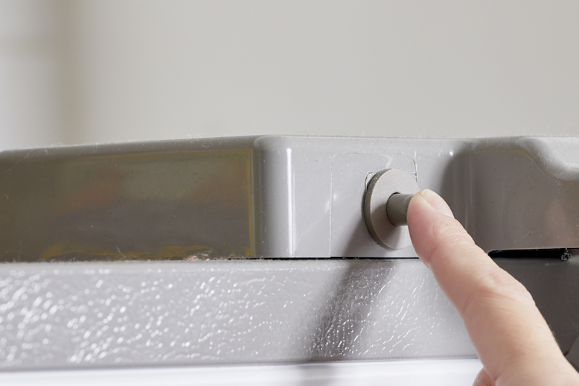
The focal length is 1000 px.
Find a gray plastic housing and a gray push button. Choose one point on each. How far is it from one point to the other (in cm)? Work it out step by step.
Gray plastic housing: at (333, 193), depth ≈ 32.3 cm
Gray push button: at (388, 207), depth ≈ 32.9 cm
Gap in the image plane ≈ 1.8 cm
Depth gap = 32.9 − 32.3 = 0.6 cm
Total distance = √(gap in the image plane² + depth gap²) = √(1.8² + 0.6²) = 1.9 cm
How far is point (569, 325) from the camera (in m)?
0.377
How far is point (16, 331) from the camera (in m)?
0.275
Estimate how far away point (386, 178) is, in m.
0.330
